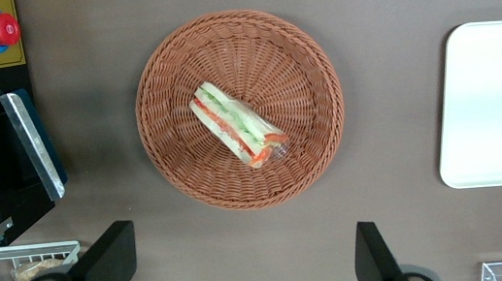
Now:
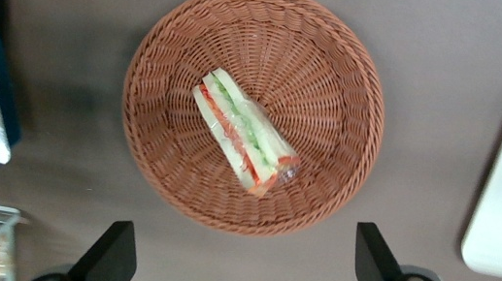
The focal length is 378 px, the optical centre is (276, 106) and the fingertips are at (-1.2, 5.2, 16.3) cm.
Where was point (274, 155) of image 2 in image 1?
[260, 133]
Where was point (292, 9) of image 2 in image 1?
[246, 22]
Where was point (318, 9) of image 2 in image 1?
[265, 16]
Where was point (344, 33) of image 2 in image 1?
[289, 29]
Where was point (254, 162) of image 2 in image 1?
[247, 142]
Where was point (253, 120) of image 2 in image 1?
[239, 113]
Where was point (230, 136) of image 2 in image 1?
[225, 129]
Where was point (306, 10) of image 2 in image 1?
[256, 19]
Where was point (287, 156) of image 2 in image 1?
[273, 133]
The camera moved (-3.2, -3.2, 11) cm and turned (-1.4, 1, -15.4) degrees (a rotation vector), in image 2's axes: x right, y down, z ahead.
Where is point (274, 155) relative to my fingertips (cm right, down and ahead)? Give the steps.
Match in image 1: (260, 133)
Lens distortion: small
Without the rotation = (260, 133) rotated by (1.4, -1, 15.4) degrees = (248, 118)
Parallax in y = 118 − 155 = -37 px
Pixels from centre = 118 − 106 = 12 px
Depth = (focal length × move down − pixels from centre × move ahead) ÷ parallax = (378 × (-3.2) − 12 × 11) ÷ (-37) = (-1209.6 − 132) ÷ (-37) = -1341.6 ÷ (-37) = 36.3 cm
Right of the camera = (x − centre x) × depth ÷ focal length = (274 − 276) × 36.3 ÷ 378 = -0.2 cm
Down from the camera = (y − centre y) × depth ÷ focal length = (155 − 106) × 36.3 ÷ 378 = 4.7 cm
Offset = (right, down, depth) − fingertips = (-0.2, 4.7, 36.3) − (-1.2, 5.2, 16.3) = (1.0, -0.5, 20.0) cm
Would closing now pinch that exact spot? no
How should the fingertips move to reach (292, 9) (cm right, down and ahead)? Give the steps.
Match in image 1: (246, 22)
Lens distortion: small
Without the rotation = (246, 22) rotated by (1.4, -1, 15.4) degrees = (264, 6)
Parallax in x = 264 − 292 = -28 px
Pixels from centre = 264 − 276 = -12 px
Depth = (focal length × move right − pixels from centre × move ahead) ÷ parallax = (378 × (-3.2) − (-12) × 11) ÷ (-28) = (-1209.6 − (-132)) ÷ (-28) = -1077.6 ÷ (-28) = 38.5 cm
Right of the camera = (x − centre x) × depth ÷ focal length = (292 − 276) × 38.5 ÷ 378 = 1.6 cm
Down from the camera = (y − centre y) × depth ÷ focal length = (9 − 106) × 38.5 ÷ 378 = -9.9 cm
Offset = (right, down, depth) − fingertips = (1.6, -9.9, 38.5) − (-1.2, 5.2, 16.3) = (2.8, -15.1, 22.2) cm
Would closing now pinch that exact spot? no
